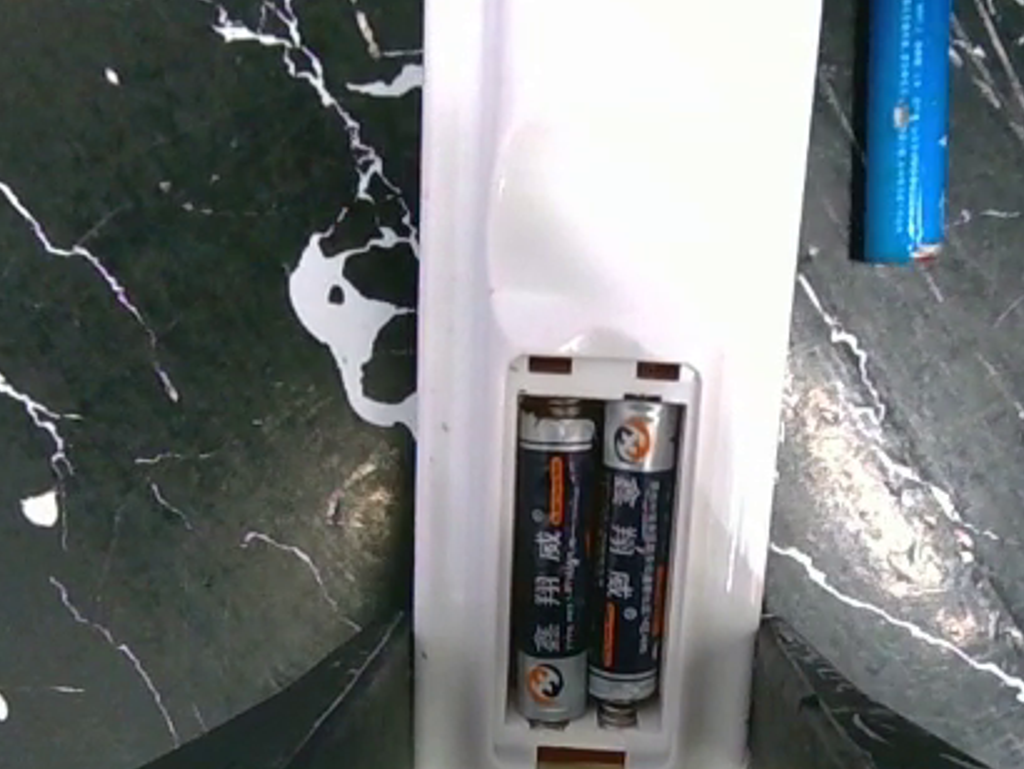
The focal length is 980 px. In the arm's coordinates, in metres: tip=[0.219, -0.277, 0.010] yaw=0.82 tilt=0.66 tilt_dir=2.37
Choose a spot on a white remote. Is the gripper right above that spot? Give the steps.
White remote: pixel (615, 205)
Spot straight below the gripper: (580, 637)
Error right in the picture ≈ 0.004 m
Error up in the picture ≈ 0.062 m
Picture right, in the arm's axes = (cos(yaw), sin(yaw)) = (cos(0.82), sin(0.82)) = (0.682, 0.731)
Picture up, in the arm's axes = (-sin(yaw), cos(yaw)) = (-0.731, 0.682)
Move = error right * picture right + error up * picture up = 0.004 * (0.682, 0.731) + 0.062 * (-0.731, 0.682) = (-0.043, 0.045) m
Target = tip + move = (0.219, -0.277) + (-0.043, 0.045) = (0.176, -0.232) m
Length of the move = sqrt((-0.043)^2 + 0.045^2) = 0.062 m
Lined up (within 0.02 m)? 0.062 >= 0.02, so no
